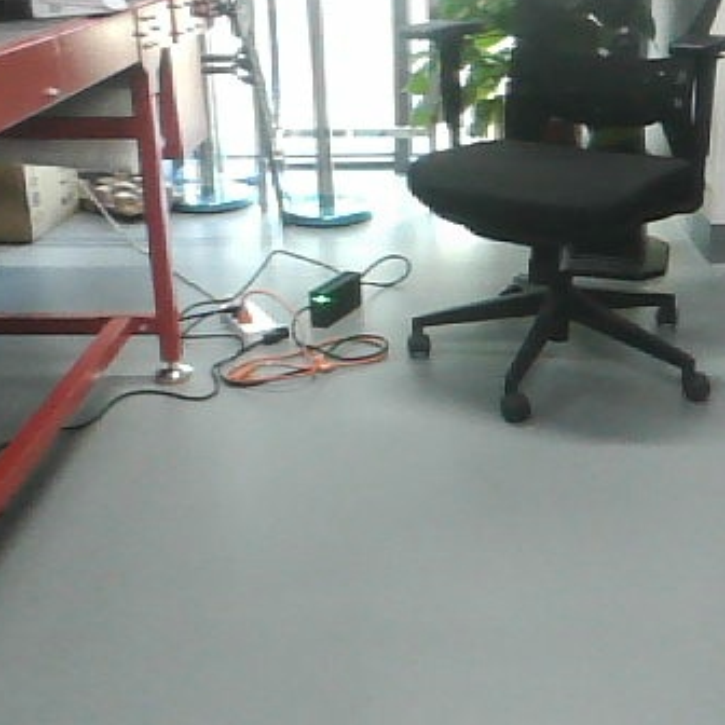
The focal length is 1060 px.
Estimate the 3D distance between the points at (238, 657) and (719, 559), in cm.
76.5
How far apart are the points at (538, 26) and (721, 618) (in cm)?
140.7
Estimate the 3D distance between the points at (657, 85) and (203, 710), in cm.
157.9
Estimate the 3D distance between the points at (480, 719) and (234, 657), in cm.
37.3
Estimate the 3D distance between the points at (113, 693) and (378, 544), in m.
0.508
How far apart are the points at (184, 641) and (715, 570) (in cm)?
81.6
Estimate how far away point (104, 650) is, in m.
1.520
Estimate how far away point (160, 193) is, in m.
2.172
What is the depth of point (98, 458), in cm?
204.8
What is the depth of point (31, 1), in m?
1.786
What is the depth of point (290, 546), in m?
1.768
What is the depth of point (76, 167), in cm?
218.1
